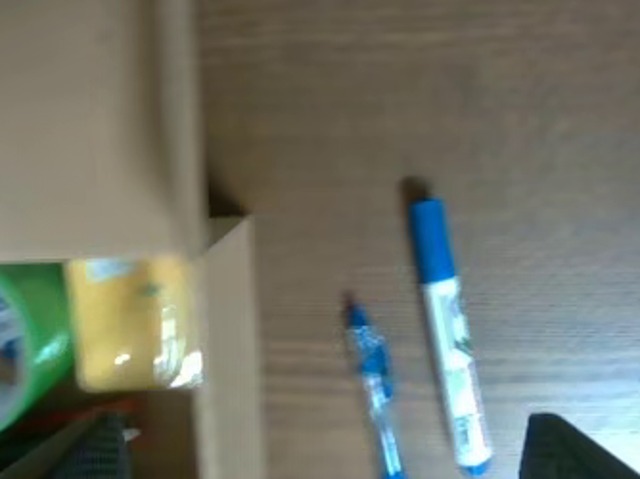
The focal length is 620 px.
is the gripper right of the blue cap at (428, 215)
no
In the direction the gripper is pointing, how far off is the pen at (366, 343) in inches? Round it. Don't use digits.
seven inches
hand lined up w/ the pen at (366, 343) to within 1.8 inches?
no
